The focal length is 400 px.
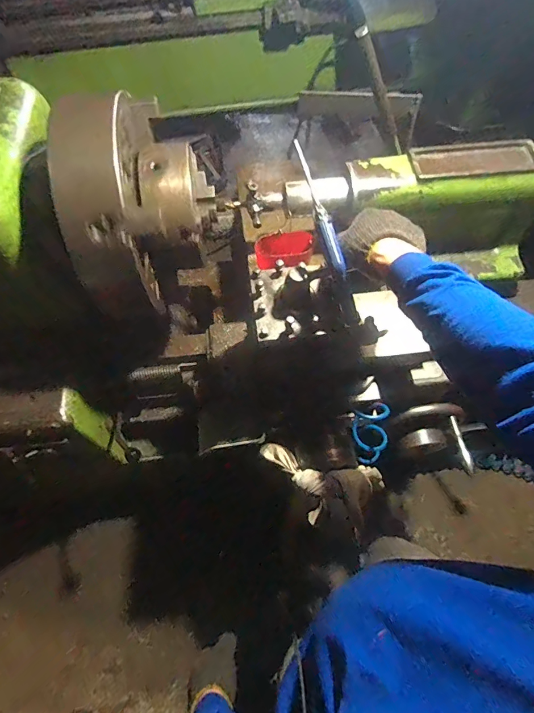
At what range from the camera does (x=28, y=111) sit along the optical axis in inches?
28.94

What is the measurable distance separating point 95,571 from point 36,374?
2.932ft

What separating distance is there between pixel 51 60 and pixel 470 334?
1.696 m

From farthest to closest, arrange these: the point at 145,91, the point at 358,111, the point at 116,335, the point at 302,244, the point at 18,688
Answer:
the point at 358,111 → the point at 145,91 → the point at 18,688 → the point at 116,335 → the point at 302,244

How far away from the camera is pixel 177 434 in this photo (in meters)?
1.234

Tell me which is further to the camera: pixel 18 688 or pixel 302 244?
pixel 18 688

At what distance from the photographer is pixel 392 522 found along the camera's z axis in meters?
1.444

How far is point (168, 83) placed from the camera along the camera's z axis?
156.7 centimetres

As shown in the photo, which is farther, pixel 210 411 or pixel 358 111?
pixel 358 111

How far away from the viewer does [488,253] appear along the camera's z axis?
92.4 cm

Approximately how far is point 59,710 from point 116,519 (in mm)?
578

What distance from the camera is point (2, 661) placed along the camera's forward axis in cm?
128.2

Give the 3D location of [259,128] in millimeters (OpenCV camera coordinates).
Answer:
(-40, -1176, 2050)

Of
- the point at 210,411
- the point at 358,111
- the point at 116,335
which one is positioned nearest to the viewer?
the point at 210,411

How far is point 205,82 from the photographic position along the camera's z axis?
160.2cm

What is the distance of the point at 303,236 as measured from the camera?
2.342 feet

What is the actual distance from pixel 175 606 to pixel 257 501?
462 millimetres

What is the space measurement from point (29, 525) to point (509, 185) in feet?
5.668

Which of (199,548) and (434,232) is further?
(199,548)

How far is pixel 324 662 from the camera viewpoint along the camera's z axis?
42.2 centimetres

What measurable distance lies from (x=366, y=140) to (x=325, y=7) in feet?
1.744

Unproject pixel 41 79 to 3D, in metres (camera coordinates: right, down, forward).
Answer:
(-0.786, -0.964, 1.387)

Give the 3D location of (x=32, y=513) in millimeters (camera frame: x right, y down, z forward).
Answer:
(-830, 555, 1405)
